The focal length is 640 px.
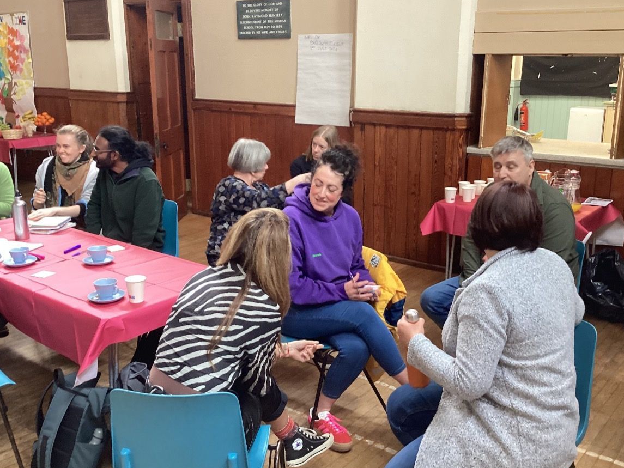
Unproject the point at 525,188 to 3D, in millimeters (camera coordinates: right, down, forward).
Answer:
(533, -114, 1587)

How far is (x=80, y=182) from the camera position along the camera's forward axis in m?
3.69

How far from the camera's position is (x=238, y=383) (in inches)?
76.0

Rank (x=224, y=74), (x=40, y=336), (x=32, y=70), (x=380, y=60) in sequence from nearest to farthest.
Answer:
(x=40, y=336) < (x=380, y=60) < (x=224, y=74) < (x=32, y=70)

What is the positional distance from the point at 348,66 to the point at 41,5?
4.24 metres

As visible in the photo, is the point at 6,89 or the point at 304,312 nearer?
the point at 304,312

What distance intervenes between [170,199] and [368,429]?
3.92m

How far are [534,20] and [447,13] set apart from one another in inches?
23.0

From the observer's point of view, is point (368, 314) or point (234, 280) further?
point (368, 314)

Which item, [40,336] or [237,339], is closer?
[237,339]

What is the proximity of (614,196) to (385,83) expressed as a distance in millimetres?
1787

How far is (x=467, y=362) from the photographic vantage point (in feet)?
4.87

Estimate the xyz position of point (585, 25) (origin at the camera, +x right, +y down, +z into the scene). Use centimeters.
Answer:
(170, -129, 395)

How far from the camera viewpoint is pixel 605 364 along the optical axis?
3279mm

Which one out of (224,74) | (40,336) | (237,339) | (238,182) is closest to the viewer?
(237,339)

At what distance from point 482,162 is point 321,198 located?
2.23 metres

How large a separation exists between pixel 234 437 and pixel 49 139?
6141 millimetres

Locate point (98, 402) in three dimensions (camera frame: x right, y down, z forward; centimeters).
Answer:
(-75, 59, 226)

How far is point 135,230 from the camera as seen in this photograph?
10.6ft

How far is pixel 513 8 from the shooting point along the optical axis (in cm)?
422

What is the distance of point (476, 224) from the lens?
5.29 ft

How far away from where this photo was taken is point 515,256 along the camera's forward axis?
1542mm

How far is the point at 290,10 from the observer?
538cm
